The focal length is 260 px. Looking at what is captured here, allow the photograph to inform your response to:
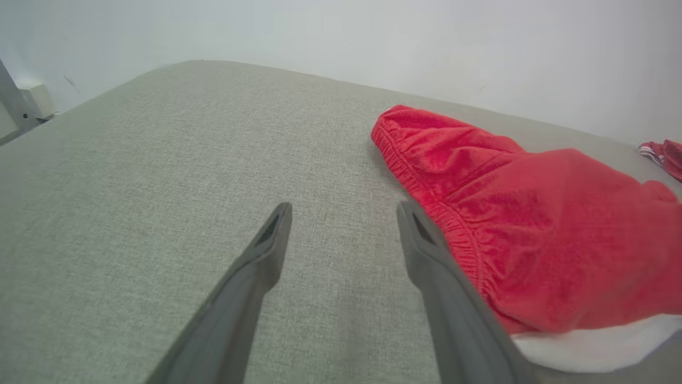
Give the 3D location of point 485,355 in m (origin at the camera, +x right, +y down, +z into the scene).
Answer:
(0.031, 0.033, 0.054)

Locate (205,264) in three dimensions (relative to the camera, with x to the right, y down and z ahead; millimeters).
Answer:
(-86, 39, 158)

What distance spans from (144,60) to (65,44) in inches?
8.34

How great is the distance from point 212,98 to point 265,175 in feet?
0.523

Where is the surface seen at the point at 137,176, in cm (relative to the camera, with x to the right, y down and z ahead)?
(-16.2, -2.0, 19.6)

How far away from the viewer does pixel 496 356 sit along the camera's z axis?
0.053 metres

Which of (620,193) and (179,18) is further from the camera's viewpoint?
(179,18)

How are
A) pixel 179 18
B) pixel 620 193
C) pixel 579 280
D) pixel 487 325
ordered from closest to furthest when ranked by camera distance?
pixel 487 325
pixel 579 280
pixel 620 193
pixel 179 18

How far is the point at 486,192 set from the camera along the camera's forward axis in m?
0.172

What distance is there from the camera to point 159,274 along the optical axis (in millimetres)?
151

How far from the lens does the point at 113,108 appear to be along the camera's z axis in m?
0.271

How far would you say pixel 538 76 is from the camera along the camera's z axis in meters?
0.555

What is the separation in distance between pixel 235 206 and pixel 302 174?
0.199 ft

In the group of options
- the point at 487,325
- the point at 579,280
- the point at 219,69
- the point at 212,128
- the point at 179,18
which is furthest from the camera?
the point at 179,18

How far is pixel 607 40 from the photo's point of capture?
19.53 inches

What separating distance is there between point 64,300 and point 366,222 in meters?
0.191

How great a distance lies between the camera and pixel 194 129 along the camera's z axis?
0.807 feet

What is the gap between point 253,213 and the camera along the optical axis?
0.185m

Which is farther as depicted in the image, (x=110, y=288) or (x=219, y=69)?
(x=219, y=69)

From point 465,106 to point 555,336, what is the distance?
377 millimetres

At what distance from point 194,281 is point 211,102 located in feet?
0.735

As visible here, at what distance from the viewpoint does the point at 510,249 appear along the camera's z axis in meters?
0.153
